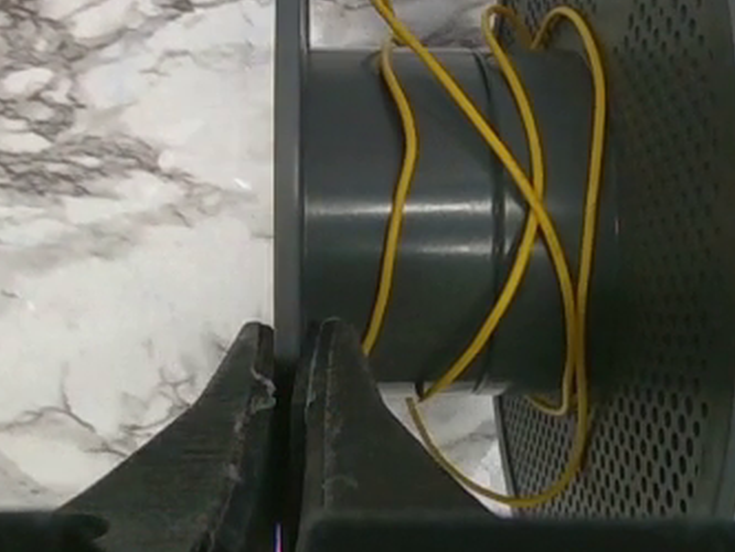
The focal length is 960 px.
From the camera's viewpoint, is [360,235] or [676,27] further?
[360,235]

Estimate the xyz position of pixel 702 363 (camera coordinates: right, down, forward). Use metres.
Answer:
(0.050, 0.013, 0.145)

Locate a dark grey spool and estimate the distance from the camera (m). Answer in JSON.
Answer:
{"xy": [466, 213], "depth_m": 0.182}

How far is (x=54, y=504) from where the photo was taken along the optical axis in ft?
1.221

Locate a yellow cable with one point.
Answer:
(508, 157)

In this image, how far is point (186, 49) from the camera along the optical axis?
34.6 centimetres

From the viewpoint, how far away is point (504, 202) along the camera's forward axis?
0.182 meters

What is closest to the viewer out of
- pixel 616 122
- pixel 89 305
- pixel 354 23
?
pixel 616 122

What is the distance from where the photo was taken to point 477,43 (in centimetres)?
32.9

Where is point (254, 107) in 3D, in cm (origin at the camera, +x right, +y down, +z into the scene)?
(-4.1, -6.1, 34.4)

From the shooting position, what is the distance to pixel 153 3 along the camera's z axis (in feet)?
1.135

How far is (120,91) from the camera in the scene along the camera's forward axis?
1.152ft

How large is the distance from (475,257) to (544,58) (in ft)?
0.145

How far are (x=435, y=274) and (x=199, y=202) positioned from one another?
18.4 cm

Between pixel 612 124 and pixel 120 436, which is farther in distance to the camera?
pixel 120 436

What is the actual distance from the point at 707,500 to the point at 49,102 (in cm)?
29.0

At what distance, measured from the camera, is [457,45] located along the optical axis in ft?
1.074

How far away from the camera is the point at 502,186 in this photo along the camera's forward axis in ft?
0.599

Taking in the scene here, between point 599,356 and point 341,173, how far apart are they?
6.0cm
